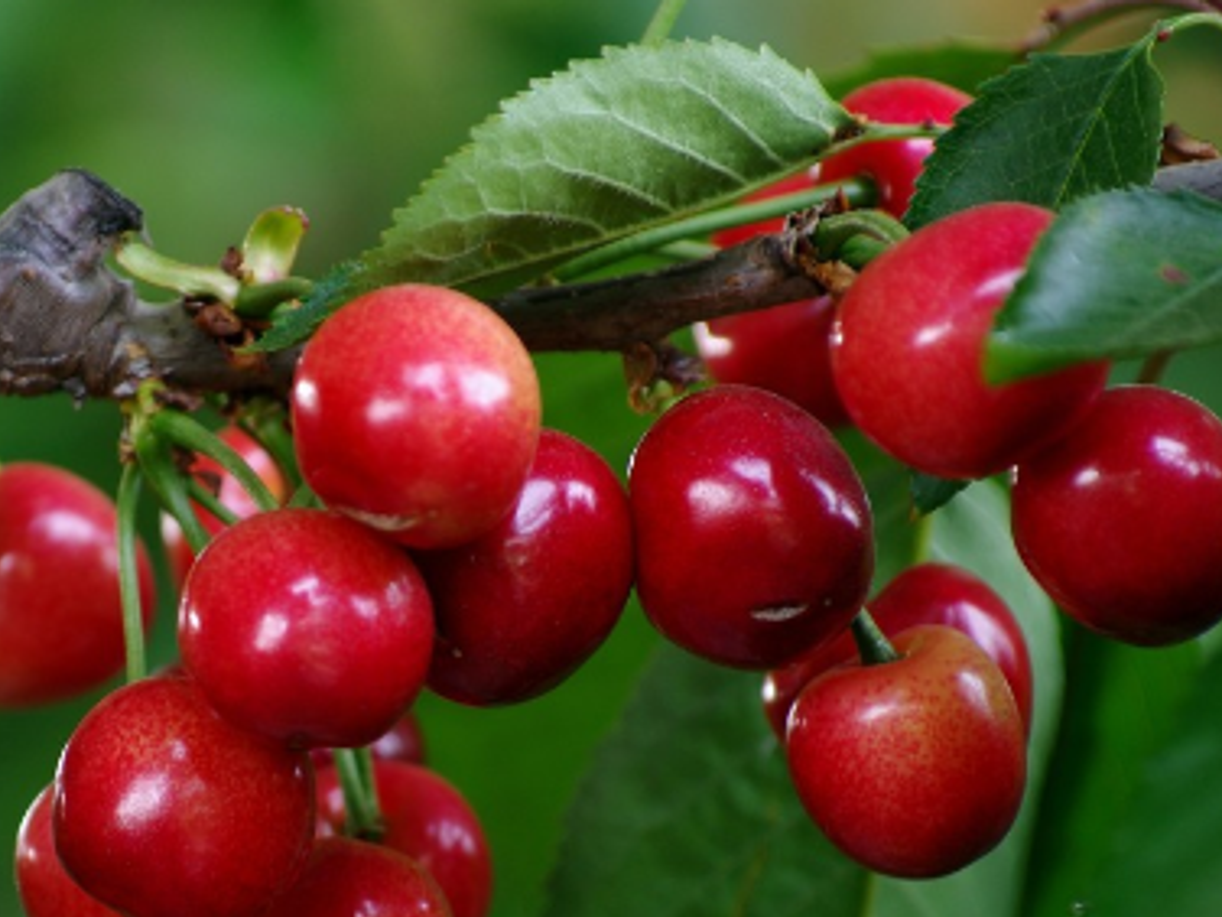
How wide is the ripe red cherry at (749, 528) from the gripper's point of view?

Close to 2.2 cm.

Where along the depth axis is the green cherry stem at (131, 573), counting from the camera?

Looks like 25.0 cm.

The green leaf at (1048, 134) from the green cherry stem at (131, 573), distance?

Looks like 8.5 cm.

